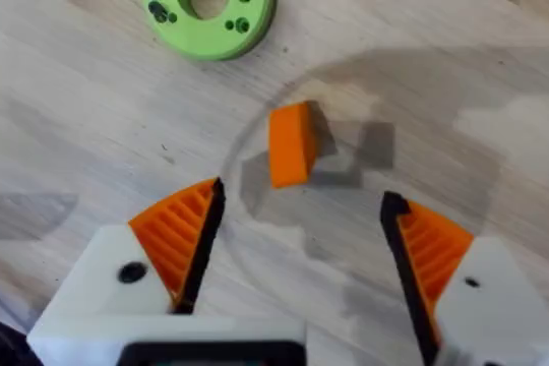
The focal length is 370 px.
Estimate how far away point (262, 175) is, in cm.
29.0
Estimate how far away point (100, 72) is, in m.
0.286
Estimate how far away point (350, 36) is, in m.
0.257
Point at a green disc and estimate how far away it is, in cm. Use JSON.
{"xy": [217, 39], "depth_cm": 25.0}
